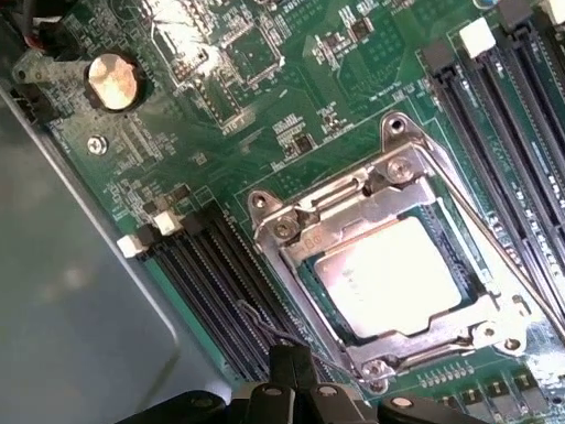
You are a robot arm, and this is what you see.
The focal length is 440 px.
Prompt: Would you say the green board @ [237, 99] sits under 110 mm away from the camera? Yes or no?
Response: No

Prompt: How far is the coin battery @ [112, 79] from me, looking through this camera?
Response: 158 mm

Prompt: please estimate depth for the cpu @ [389, 276]
Response: 160 mm

Prompt: The spot at [76, 372] and the spot at [368, 341]: which one is nearer to the camera?
Response: The spot at [76, 372]

